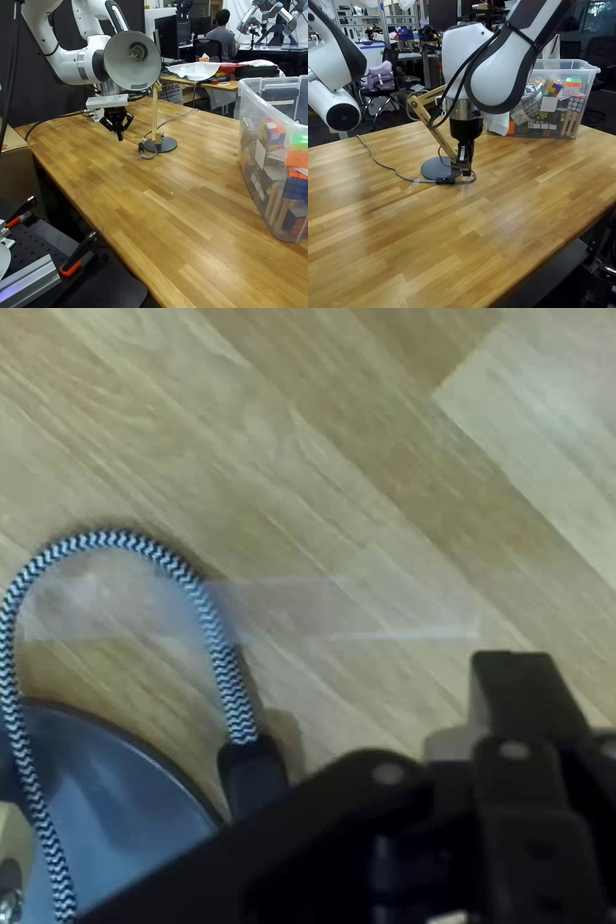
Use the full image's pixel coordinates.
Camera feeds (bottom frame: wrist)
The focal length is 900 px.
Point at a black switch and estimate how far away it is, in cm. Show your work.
Position in the image: (252, 772)
Opposite edges: (220, 783), (287, 765)
Size in the image = √((287 - 220)² + (783 - 765)²) = 69 px
True size ≈ 2.0 cm
Distance = focal length × true size / size in the image = 900 × 2.0 / 69 = 26.1 cm
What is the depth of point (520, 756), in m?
0.126
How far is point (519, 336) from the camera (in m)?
0.226
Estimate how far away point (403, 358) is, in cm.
22.9
